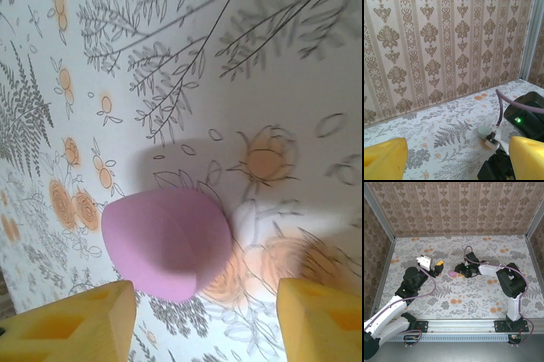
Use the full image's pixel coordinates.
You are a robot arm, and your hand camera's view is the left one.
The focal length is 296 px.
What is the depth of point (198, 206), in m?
0.103
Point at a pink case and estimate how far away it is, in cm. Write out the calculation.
Location: (166, 245)
Edge pixels: (154, 190), (185, 300)
Span in the image = √((185 - 154)² + (300 - 190)²) = 114 px
True span ≈ 4.0 cm
Depth = focal length · true span / span in the image = 296 · 4.0 / 114 = 10.4 cm
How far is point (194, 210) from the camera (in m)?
0.101
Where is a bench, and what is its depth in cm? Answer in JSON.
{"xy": [337, 90], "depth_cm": 7.4}
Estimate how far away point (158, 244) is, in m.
0.098
